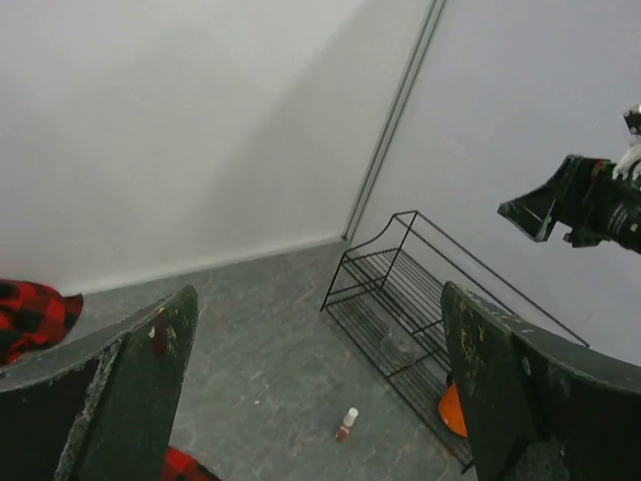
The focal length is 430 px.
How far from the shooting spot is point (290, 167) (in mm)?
1004

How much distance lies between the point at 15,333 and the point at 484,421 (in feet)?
2.54

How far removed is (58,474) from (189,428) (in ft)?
2.23

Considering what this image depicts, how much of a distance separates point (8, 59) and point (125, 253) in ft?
1.29

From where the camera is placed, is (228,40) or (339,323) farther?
(339,323)

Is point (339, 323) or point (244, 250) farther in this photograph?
point (244, 250)

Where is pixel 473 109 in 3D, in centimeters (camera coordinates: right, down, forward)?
(33.7, -28.8, 93.9)

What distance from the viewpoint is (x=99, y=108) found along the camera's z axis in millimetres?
678

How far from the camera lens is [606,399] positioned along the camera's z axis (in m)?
0.06

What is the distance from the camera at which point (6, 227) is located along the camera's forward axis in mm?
695

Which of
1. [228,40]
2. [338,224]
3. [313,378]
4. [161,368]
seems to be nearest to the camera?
[161,368]

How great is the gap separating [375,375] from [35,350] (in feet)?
2.00

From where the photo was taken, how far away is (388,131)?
1.11 metres

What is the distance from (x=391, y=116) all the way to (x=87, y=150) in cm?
70.5

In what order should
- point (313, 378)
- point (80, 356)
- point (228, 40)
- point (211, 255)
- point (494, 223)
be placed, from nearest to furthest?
point (80, 356)
point (228, 40)
point (313, 378)
point (494, 223)
point (211, 255)

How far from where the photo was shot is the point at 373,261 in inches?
47.21

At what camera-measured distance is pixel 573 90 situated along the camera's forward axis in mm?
783

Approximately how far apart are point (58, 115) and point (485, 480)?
0.74m

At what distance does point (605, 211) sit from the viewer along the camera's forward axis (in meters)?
0.45

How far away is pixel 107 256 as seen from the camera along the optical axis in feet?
2.76

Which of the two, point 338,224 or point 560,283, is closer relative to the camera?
point 560,283

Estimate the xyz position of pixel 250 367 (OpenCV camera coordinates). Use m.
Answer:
(-0.130, 0.236, 0.801)

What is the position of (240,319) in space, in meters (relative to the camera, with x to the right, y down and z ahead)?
(-0.165, 0.163, 0.893)
